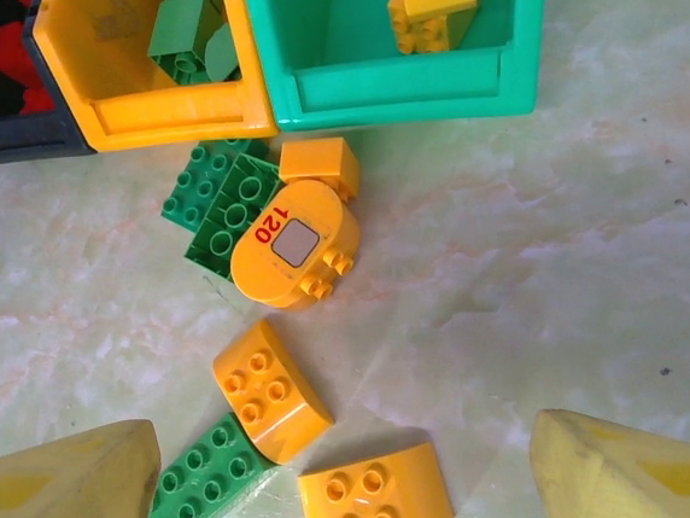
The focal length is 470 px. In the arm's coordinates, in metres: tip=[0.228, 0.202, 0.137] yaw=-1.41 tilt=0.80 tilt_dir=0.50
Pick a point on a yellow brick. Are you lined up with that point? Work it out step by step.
Yellow brick: at (381, 500)
Going straight down, the gripper lands at: (438, 417)
Gap right in the image ≈ -0.022 m
Gap up in the image ≈ -0.030 m
Image right, in the arm's axes = (cos(yaw), sin(yaw)) = (cos(-1.41), sin(-1.41)) = (0.160, -0.987)
Image up, in the arm's axes = (-sin(yaw), cos(yaw)) = (0.987, 0.160)
Move = gap right × image right + gap up × image up = -0.022 × (0.160, -0.987) + (-0.030) × (0.987, 0.160) = (-0.033, 0.017) m
New position = tip + move = (0.228, 0.202) + (-0.033, 0.017) = (0.195, 0.219) m
Length of the move = √((-0.033)² + 0.017²) = 0.037 m
Lined up (within 0.02 m)? 0.037 ≥ 0.02, so no
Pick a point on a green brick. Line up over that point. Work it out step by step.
Green brick: at (204, 483)
Going straight down, the gripper lands at: (438, 417)
Gap right in the image ≈ -0.102 m
Gap up in the image ≈ -0.026 m
Image right, in the arm's axes = (cos(yaw), sin(yaw)) = (cos(-1.41), sin(-1.41)) = (0.160, -0.987)
Image up, in the arm's axes = (-sin(yaw), cos(yaw)) = (0.987, 0.160)
Move = gap right × image right + gap up × image up = -0.102 × (0.160, -0.987) + (-0.026) × (0.987, 0.160) = (-0.042, 0.097) m
New position = tip + move = (0.228, 0.202) + (-0.042, 0.097) = (0.186, 0.299) m
Length of the move = √((-0.042)² + 0.097²) = 0.106 m
Lined up already (within 0.02 m)? 0.106 ≥ 0.02, so no
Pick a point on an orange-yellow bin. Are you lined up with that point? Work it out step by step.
Orange-yellow bin: at (94, 24)
Going straight down, the gripper lands at: (438, 417)
Gap right in the image ≈ -0.165 m
Gap up in the image ≈ 0.216 m
Image right, in the arm's axes = (cos(yaw), sin(yaw)) = (cos(-1.41), sin(-1.41)) = (0.160, -0.987)
Image up, in the arm's axes = (-sin(yaw), cos(yaw)) = (0.987, 0.160)
Move = gap right × image right + gap up × image up = -0.165 × (0.160, -0.987) + 0.216 × (0.987, 0.160) = (0.187, 0.197) m
New position = tip + move = (0.228, 0.202) + (0.187, 0.197) = (0.415, 0.399) m
Length of the move = √(0.187² + 0.197²) = 0.272 m
Lined up (within 0.02 m)? 0.272 ≥ 0.02, so no
